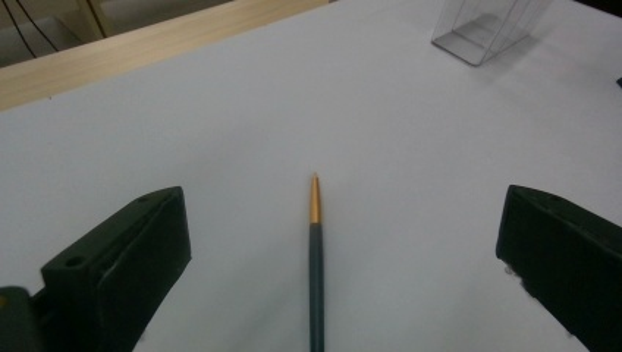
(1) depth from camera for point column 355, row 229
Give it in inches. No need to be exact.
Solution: Around 8 inches
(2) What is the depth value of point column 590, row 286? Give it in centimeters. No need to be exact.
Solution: Around 6 centimeters
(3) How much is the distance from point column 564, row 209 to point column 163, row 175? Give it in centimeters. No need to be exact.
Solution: Around 21 centimeters
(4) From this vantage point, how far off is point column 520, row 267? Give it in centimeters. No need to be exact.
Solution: Around 7 centimeters
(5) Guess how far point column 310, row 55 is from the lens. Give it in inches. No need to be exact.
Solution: Around 12 inches
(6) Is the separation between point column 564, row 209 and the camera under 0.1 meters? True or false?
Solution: True
